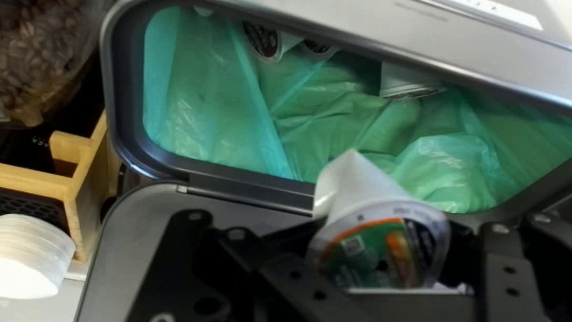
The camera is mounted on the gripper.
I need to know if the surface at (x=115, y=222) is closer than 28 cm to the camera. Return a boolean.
True
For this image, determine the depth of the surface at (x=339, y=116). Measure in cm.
That's 26.9 cm.
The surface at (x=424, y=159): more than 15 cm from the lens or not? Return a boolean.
True
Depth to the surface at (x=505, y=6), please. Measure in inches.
The camera is 7.7 in from the surface at (x=505, y=6).
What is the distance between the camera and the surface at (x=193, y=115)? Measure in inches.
8.6 in from the camera.
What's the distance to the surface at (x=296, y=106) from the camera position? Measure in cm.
Around 26.0 cm.
